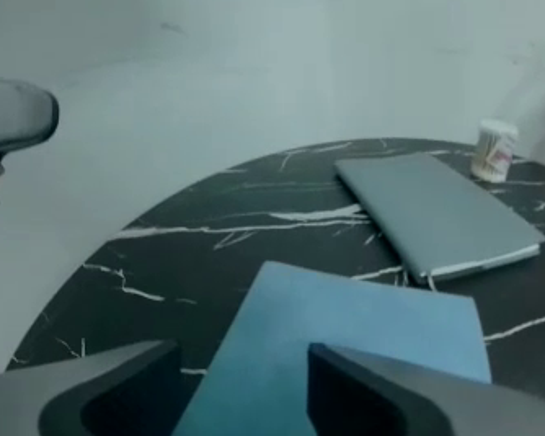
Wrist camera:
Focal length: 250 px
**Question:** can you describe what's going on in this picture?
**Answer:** a gripper is reaching in over a round, dark tabletop with white marble-like veins. there are two flat book-like things on it, one light blue and one grey-green, plus a small white container near the far edge. the background is a plain pale surface.

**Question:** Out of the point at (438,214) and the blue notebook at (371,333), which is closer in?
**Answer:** the blue notebook

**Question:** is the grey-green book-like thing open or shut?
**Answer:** it's shut and lying flat.

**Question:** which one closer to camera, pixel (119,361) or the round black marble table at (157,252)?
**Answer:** pixel (119,361)

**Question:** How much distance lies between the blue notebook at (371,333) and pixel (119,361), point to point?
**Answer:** 134 millimetres

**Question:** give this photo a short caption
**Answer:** gripper over a veined tabletop

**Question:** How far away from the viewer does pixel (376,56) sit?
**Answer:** 461 millimetres

